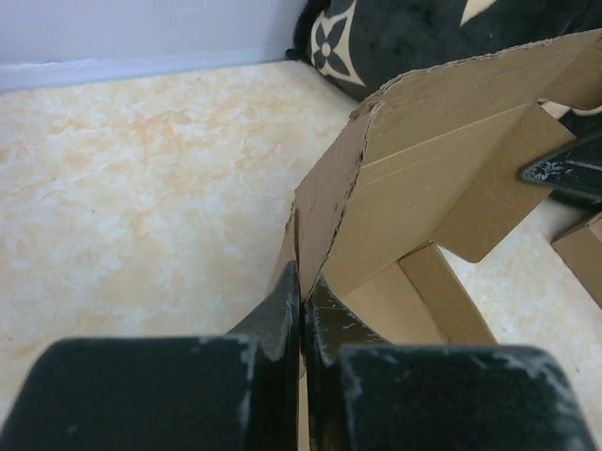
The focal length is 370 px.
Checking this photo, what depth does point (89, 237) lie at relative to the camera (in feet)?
1.277

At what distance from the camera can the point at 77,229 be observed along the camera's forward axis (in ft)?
1.277

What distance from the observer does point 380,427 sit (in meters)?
0.030

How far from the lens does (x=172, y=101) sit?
0.504 m

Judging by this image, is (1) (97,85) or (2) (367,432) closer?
(2) (367,432)

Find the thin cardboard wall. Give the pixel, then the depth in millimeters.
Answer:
(324, 216), 121 millimeters

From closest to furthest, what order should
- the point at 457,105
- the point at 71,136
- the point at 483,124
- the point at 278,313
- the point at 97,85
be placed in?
the point at 278,313, the point at 457,105, the point at 483,124, the point at 71,136, the point at 97,85

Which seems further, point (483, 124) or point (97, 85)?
point (97, 85)

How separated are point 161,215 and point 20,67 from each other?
0.261 metres

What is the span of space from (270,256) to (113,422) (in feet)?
1.352

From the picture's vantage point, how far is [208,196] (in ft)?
1.485

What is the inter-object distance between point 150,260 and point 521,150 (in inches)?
14.84

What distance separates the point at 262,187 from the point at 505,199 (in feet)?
0.928

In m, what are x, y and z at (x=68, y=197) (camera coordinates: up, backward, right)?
(0.031, -0.402, -0.262)

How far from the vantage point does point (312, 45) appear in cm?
58.1

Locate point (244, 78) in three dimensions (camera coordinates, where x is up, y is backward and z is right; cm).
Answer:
(22.7, -56.3, -9.5)

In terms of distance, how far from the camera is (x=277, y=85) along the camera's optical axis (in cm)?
57.7

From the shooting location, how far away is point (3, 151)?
1.326 feet
